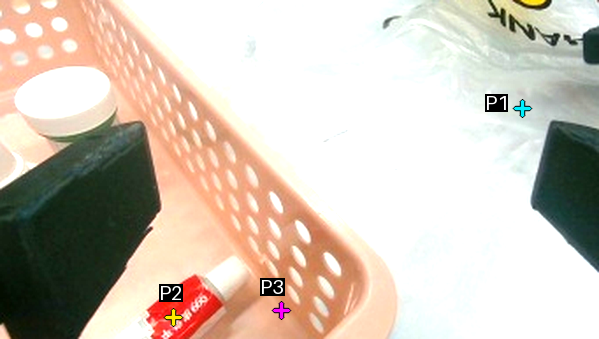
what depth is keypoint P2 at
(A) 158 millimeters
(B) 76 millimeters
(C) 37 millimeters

A

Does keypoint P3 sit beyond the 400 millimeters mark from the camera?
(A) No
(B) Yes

A

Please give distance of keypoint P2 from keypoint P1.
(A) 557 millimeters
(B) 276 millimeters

B

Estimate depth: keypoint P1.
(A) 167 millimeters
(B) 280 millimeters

B

